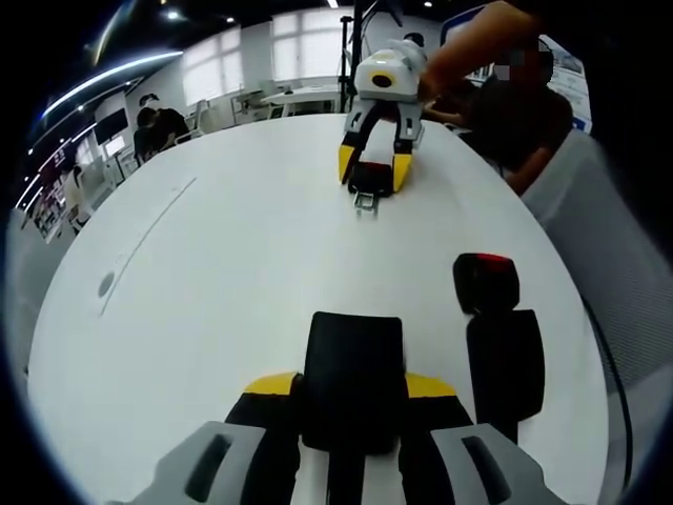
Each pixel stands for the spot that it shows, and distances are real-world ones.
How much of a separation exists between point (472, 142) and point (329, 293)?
3.442ft

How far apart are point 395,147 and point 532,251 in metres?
0.206

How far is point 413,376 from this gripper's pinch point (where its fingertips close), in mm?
34

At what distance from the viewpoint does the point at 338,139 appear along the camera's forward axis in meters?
0.393

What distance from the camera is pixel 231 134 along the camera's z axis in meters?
0.532

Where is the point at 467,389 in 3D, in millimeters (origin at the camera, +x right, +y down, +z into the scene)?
(77, 78, 114)

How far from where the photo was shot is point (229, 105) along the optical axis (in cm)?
285.6

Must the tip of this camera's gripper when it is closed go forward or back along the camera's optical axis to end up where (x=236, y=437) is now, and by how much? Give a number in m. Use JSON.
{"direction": "back", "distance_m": 0.065}

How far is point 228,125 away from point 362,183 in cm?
455.8

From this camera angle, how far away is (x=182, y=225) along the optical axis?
0.230 m

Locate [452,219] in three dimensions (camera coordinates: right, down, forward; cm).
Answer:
(11.6, -5.5, 22.3)

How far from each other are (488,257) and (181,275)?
27.7 centimetres

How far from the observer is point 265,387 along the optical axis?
8.6cm

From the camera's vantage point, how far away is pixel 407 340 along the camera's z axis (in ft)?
0.459

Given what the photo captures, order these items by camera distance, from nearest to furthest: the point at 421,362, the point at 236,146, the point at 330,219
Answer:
the point at 421,362 < the point at 330,219 < the point at 236,146

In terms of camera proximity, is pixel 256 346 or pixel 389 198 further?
pixel 389 198

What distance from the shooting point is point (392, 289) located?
16.6 centimetres

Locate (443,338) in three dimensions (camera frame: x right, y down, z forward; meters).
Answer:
(0.066, 0.048, 0.139)

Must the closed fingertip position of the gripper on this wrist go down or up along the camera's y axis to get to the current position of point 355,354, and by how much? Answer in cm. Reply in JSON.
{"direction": "up", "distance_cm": 1.9}

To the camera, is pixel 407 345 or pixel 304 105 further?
pixel 304 105

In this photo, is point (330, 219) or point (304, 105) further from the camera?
point (304, 105)

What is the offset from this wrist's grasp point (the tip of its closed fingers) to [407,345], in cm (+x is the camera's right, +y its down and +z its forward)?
(3.6, -0.8, 2.2)

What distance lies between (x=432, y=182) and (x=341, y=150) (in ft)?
0.432

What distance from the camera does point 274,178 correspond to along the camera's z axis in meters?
0.288

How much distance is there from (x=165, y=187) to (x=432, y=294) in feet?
1.674

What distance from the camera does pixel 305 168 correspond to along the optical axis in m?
0.302

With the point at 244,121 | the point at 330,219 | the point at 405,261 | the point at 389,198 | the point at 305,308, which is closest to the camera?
the point at 305,308
